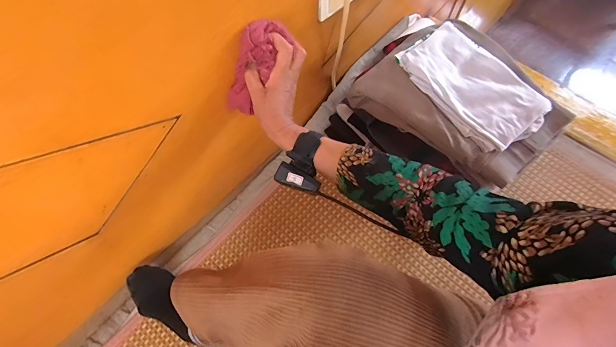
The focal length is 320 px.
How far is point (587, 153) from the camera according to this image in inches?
29.41

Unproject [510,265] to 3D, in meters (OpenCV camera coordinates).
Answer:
(0.163, 0.074, 0.257)

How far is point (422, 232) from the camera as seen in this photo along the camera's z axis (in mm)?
368

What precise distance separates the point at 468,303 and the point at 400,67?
0.410 metres

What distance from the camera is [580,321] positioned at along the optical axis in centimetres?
18.6

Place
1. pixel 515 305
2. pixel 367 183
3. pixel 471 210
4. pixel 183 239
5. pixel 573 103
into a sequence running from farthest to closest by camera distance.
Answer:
pixel 573 103 → pixel 183 239 → pixel 367 183 → pixel 471 210 → pixel 515 305

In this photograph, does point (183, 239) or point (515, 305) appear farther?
point (183, 239)

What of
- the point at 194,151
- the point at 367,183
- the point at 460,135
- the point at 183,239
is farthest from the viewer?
the point at 183,239

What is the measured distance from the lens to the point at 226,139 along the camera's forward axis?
0.626 metres

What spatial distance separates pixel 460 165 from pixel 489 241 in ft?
1.005

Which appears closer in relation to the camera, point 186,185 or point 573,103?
point 186,185

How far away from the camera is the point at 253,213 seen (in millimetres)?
573

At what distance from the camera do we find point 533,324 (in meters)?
0.204

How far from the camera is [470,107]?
55.9 centimetres

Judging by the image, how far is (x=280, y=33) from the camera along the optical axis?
47.9cm

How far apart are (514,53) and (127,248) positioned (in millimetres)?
2068

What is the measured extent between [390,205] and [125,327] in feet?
1.843

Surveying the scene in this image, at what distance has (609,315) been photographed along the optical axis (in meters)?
0.179

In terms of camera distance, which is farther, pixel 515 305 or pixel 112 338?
pixel 112 338

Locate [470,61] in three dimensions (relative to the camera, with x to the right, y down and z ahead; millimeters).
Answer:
(296, -205, 587)

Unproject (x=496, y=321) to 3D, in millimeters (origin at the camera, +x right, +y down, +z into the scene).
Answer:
(139, 109, 235)

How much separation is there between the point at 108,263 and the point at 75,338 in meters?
0.157

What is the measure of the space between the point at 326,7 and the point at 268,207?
36.4 centimetres
